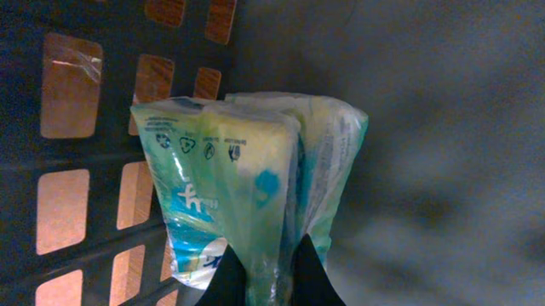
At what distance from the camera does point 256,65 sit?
15.6 cm

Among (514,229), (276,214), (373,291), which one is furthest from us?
(373,291)

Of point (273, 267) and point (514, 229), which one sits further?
point (514, 229)

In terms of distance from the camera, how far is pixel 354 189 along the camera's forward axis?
0.460 feet

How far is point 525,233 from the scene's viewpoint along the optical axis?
0.111 m

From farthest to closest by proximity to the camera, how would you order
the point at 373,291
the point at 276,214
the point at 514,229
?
the point at 373,291
the point at 514,229
the point at 276,214

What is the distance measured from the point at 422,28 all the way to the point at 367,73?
0.093 feet

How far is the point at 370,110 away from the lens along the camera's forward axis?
0.132m

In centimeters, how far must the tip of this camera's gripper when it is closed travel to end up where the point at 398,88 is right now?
9.1

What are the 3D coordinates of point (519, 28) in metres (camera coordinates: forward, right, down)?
(0.104, 0.093, -0.048)

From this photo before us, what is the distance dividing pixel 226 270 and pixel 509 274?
0.396 ft

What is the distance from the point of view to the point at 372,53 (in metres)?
0.129

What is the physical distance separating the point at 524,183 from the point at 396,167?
0.155 feet

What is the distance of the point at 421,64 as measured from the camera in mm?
120

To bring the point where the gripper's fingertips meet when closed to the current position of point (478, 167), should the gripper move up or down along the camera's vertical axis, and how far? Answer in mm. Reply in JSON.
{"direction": "up", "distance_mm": 28}

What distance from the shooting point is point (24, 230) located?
0.095 meters

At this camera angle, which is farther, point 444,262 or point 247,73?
point 247,73

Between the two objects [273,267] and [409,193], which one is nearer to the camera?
[273,267]

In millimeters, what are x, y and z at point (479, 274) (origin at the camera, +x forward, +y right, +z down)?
(120, 90, 53)

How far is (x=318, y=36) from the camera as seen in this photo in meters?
0.139

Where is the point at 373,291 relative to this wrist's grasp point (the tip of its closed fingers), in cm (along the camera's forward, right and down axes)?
(4.7, 5.3, 3.8)

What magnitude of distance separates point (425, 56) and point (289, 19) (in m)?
0.069

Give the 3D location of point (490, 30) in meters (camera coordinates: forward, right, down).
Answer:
(0.108, 0.085, -0.049)

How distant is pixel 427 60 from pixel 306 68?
0.055 metres

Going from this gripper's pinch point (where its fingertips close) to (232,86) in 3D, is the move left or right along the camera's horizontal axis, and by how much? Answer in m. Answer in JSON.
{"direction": "left", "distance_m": 0.024}

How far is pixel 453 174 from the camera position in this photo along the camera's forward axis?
12.0 cm

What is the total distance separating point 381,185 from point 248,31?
4.35 inches
